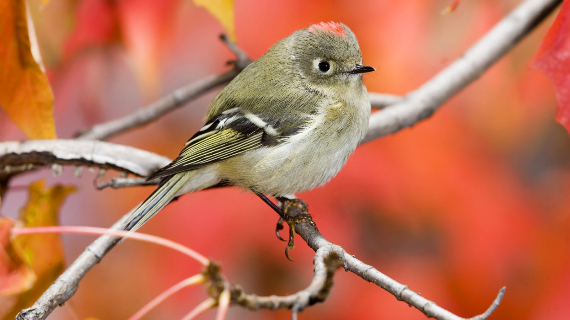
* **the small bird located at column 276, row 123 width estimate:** 4.3 centimetres.
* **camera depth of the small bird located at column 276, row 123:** 24.1 centimetres.
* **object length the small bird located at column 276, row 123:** 9.2 centimetres.
